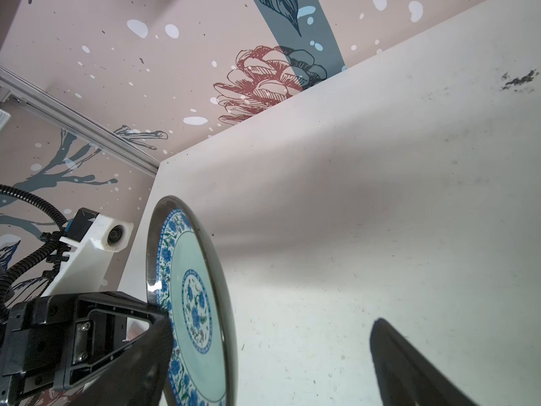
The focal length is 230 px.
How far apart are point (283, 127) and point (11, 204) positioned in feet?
2.014

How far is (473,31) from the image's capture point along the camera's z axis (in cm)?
28.7

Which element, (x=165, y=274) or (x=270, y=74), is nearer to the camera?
(x=165, y=274)

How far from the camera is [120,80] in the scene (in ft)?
1.634

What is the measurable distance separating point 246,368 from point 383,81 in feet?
1.399

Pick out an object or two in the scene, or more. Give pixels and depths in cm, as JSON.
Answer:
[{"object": "plate", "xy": [194, 299], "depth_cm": 16.8}]

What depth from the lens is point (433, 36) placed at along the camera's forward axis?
1.046 ft

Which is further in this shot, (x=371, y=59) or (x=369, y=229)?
(x=371, y=59)

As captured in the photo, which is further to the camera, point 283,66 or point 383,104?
point 283,66

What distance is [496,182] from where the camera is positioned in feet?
0.714

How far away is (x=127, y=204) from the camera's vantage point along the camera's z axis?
690mm

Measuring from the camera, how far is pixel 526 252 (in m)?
0.189

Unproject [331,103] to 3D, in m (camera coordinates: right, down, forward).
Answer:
(0.104, -0.160, 0.385)

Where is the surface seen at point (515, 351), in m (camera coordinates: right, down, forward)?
(0.188, 0.106, 0.174)

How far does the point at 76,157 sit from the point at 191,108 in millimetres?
349

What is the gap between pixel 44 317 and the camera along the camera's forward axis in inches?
6.88

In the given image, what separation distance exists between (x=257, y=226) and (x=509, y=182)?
0.302 m

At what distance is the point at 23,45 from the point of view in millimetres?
447
